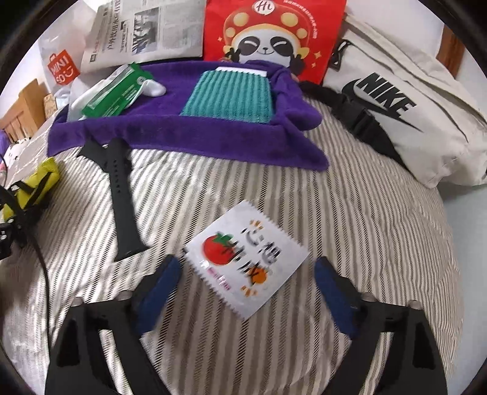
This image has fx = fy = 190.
- Let's figure out how wide the white sachet is. Use a full sentence.
- For the white sachet, the width is 6.6 centimeters.
- Between the black watch strap and the teal cloth, which is nearer the lens? Use a full sentence.
- Comparing the teal cloth with the black watch strap, the nearer to the camera is the black watch strap.
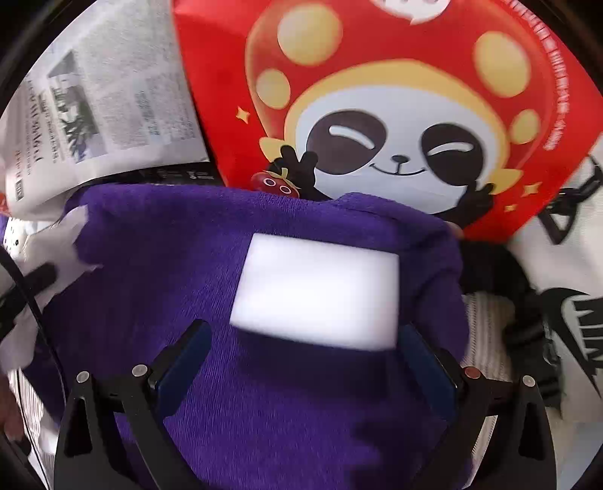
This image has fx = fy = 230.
- Let's figure out how wide the white sponge block is. Use a full sentence.
- For the white sponge block, the width is 5.1 centimeters.
- Between the white sponge block and the red panda bag, which is nearer the lens? Use a full sentence.
- Comparing the red panda bag with the white sponge block, the nearer to the camera is the red panda bag.
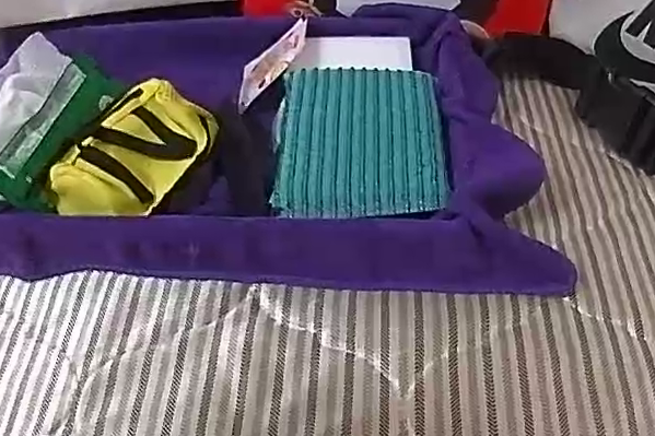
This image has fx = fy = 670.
- Let's figure out how wide the folded teal cloth is. Use a full sentence.
- For the folded teal cloth, the width is 8.9 centimeters.
